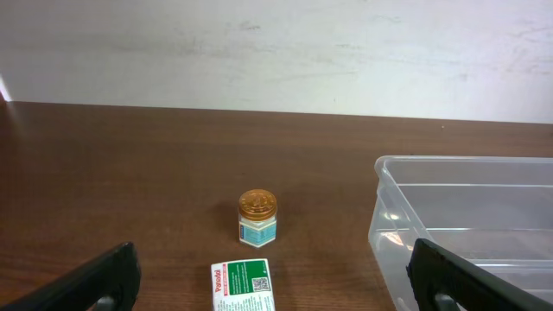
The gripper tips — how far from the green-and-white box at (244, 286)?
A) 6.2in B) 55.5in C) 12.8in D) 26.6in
A

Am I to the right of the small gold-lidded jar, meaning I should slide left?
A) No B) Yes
B

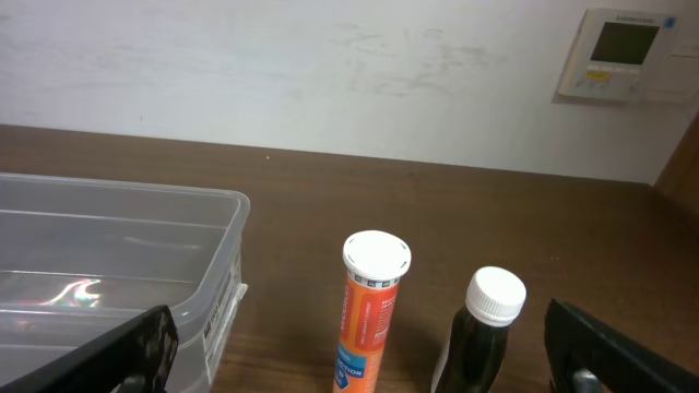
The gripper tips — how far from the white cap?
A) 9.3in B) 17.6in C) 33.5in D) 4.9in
D

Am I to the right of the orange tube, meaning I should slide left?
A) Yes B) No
B

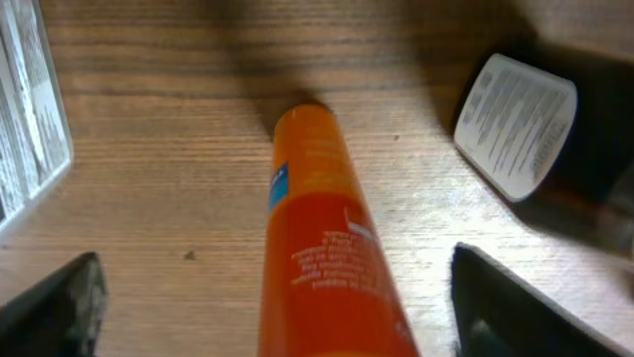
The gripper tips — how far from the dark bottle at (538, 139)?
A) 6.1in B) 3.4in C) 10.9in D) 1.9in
B

